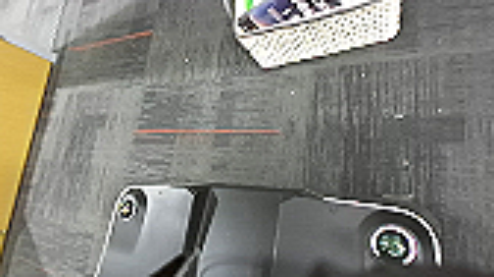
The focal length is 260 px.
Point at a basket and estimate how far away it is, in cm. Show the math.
Position in the image: (321, 25)
Edges: (236, 33), (395, 33)
Span in the image = 395 − 236 = 159 px
Actual span ≈ 40.9 cm
Distance = focal length × actual span / span in the image = 260 × 40.9 / 159 = 66.9 cm
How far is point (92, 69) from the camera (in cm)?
127.3
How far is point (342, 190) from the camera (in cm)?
66.2
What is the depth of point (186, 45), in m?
1.021
